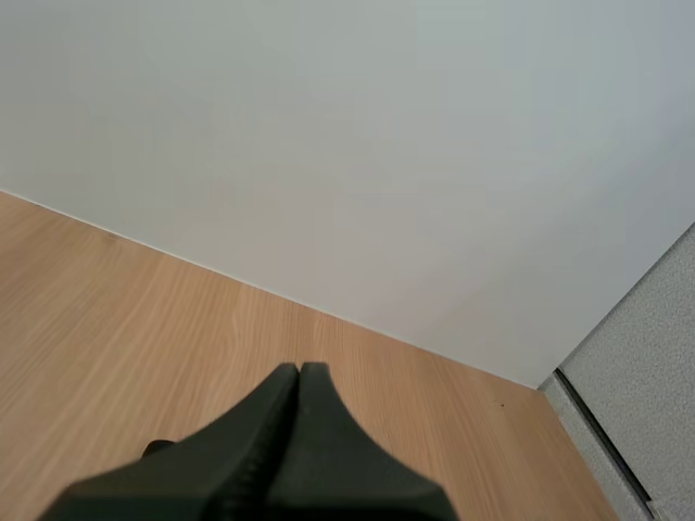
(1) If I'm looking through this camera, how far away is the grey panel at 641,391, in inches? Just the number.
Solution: 17.0
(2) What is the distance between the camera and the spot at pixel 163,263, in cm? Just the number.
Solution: 41.1
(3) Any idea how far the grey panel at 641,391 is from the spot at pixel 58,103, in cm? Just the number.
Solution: 61.1
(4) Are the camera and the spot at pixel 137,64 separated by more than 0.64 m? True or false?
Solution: false
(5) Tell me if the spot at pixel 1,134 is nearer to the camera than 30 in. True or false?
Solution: true
